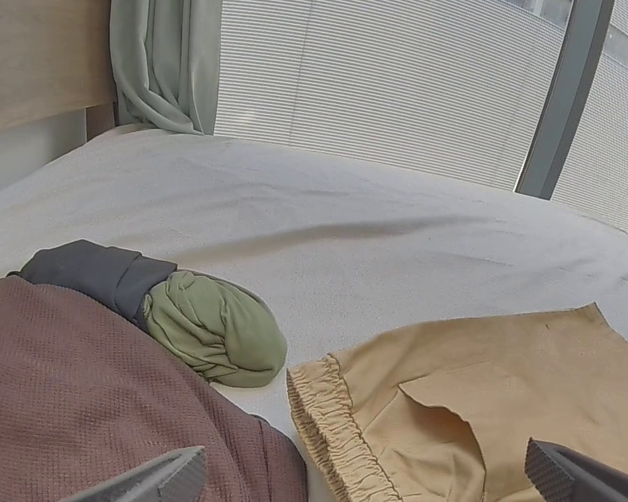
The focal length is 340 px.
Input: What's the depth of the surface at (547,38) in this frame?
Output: ~1059 millimetres
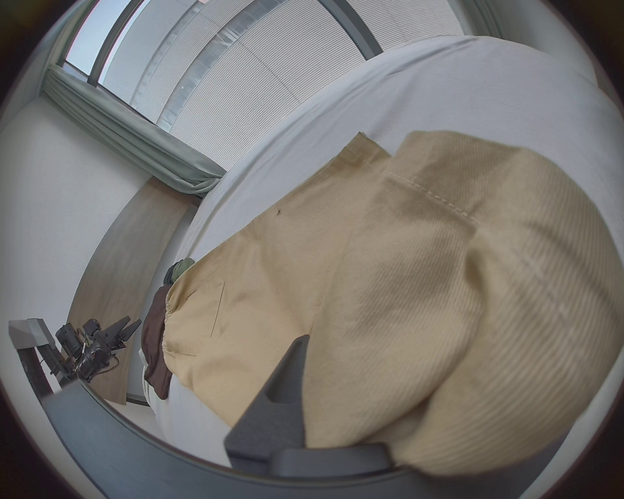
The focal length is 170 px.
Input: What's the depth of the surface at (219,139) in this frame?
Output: ~989 millimetres
